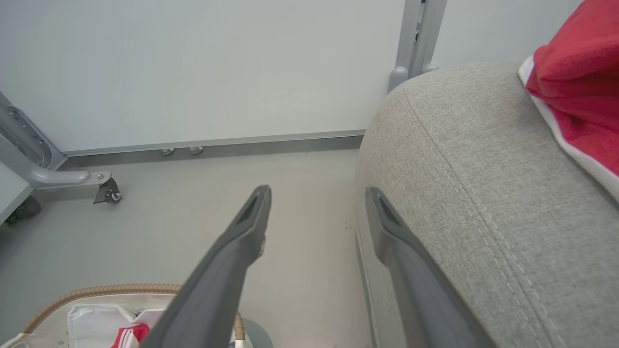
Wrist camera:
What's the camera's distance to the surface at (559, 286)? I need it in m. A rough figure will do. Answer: 0.11 m
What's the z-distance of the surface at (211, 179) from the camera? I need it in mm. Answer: 654 mm
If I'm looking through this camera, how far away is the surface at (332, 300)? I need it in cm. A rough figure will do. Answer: 41 cm
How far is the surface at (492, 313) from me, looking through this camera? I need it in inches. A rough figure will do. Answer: 5 in
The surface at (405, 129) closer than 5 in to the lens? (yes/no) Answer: no
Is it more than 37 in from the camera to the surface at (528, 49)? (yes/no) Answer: no
